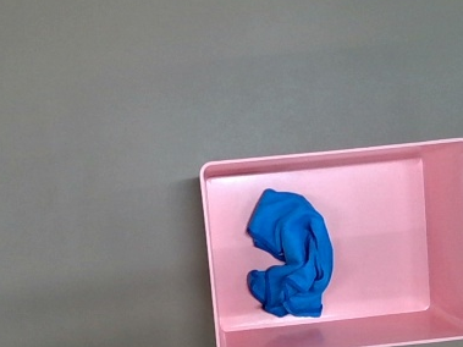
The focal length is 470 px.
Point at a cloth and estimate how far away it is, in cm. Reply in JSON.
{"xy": [285, 227], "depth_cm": 60.8}
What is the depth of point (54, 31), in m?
0.616
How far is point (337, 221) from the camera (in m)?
0.647
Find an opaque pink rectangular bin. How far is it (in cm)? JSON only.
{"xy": [393, 203], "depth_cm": 64.5}
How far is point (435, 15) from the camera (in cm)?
62.0
